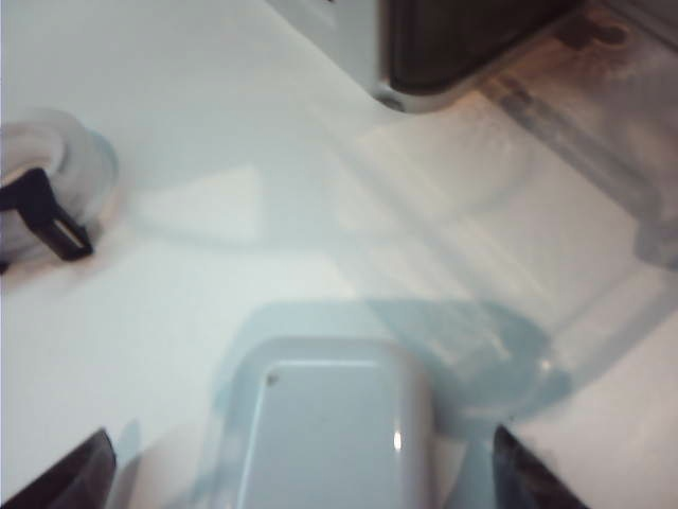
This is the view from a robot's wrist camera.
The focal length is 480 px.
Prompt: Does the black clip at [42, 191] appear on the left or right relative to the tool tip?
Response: left

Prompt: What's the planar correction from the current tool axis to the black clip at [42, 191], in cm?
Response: left: 7.1 centimeters / up: 3.3 centimeters

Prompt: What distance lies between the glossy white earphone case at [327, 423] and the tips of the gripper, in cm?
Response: 0.9 centimeters

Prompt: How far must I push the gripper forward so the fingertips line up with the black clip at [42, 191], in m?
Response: 0.053 meters

